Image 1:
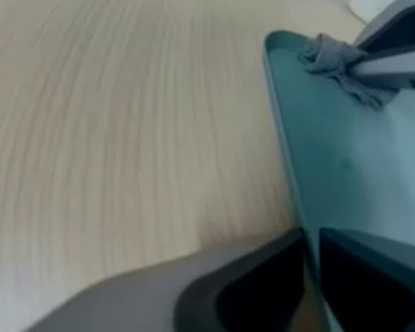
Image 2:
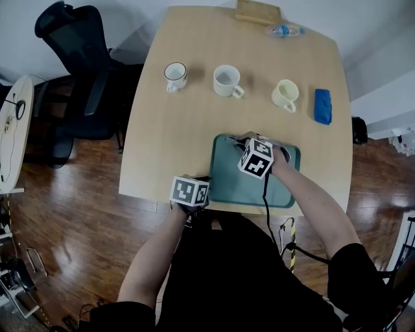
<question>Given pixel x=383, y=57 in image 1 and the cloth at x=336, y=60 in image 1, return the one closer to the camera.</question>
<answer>pixel x=383, y=57 in image 1</answer>
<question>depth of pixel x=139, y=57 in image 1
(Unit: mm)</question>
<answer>136</answer>
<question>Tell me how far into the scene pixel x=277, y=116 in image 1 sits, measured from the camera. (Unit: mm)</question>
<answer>137</answer>
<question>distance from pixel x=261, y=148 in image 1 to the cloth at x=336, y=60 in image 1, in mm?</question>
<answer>109</answer>
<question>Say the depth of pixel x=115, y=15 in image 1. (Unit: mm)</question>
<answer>146</answer>
